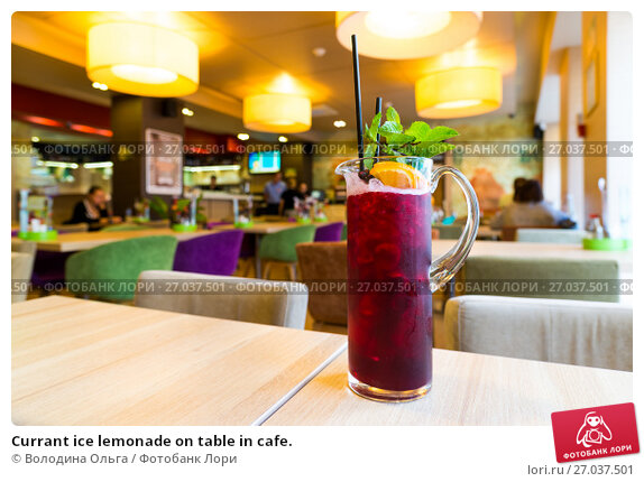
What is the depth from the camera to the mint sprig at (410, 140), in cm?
51.1
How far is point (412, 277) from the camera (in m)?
0.506
